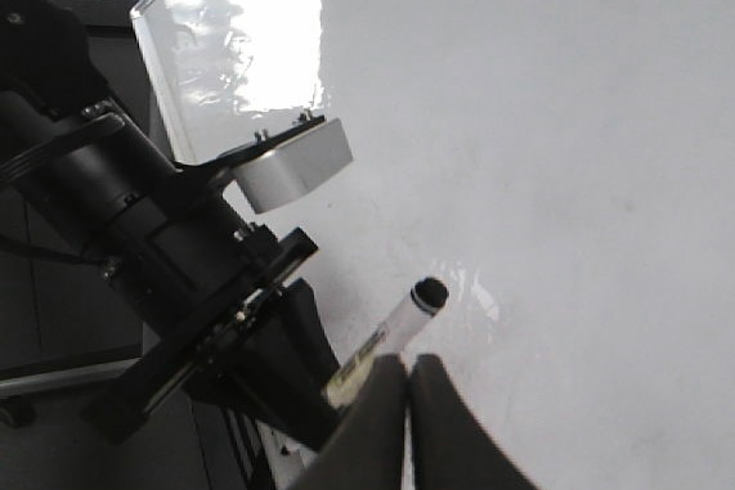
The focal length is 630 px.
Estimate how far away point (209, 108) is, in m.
0.609
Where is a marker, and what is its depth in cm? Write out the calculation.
Location: (427, 297)
Edge pixels: (330, 403), (440, 283)
Apparent span = √((440 - 330)² + (403 - 283)²) = 163 px
Physical span ≈ 7.4 cm
Depth = focal length × physical span / apparent span = 630 × 7.4 / 163 = 28.6 cm
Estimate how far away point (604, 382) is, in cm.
31.4
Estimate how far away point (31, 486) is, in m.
1.139
